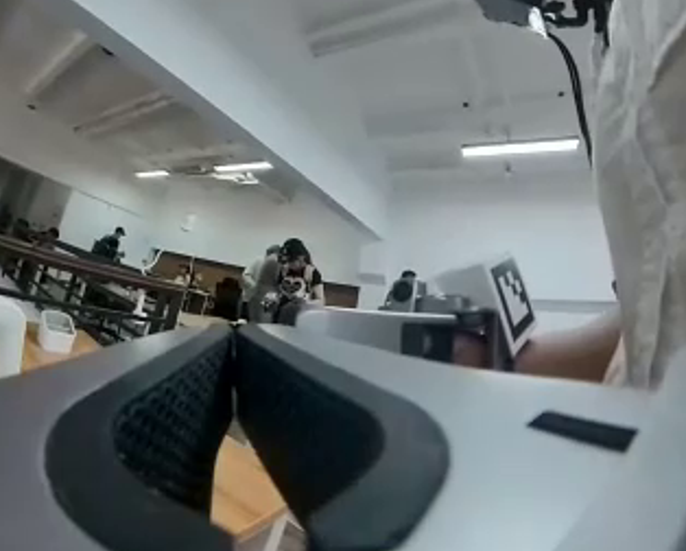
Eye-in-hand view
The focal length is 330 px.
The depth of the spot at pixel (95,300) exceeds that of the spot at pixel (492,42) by 69 centimeters.
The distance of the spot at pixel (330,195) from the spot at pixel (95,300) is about 314 centimeters.
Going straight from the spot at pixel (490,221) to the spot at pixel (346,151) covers 230 centimeters.
